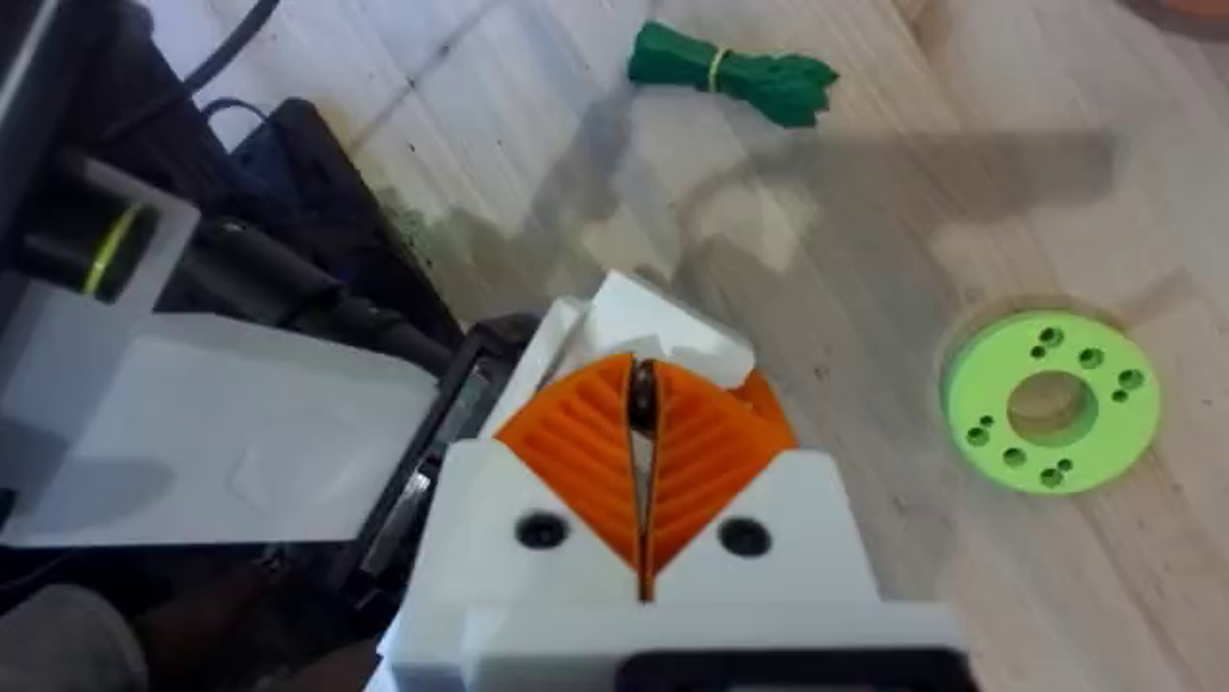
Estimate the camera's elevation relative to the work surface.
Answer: Around 37.1 cm
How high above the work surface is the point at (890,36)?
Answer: Around 0.0 cm
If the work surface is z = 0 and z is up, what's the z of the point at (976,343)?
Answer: Around 1.5 cm
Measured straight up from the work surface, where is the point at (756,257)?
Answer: Around 0.0 cm
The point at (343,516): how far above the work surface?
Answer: Around 20.3 cm
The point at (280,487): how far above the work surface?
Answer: Around 21.7 cm
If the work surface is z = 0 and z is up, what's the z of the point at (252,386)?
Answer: Around 22.2 cm
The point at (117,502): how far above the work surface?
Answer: Around 24.7 cm
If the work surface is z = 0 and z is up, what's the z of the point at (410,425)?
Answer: Around 18.6 cm
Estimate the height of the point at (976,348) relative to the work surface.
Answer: Around 1.7 cm
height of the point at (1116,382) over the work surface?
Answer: Around 2.1 cm
